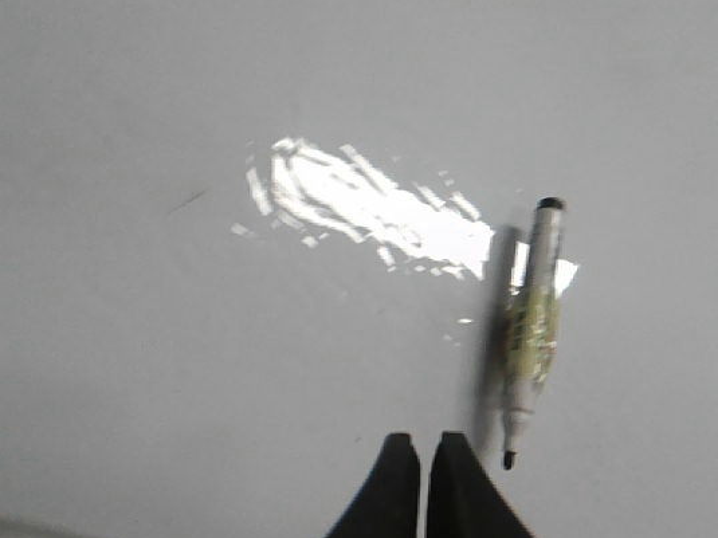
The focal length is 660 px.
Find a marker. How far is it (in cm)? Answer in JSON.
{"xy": [533, 313], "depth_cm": 31.0}
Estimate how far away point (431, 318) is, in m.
0.295
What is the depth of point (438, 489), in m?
0.099
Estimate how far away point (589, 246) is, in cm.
34.5
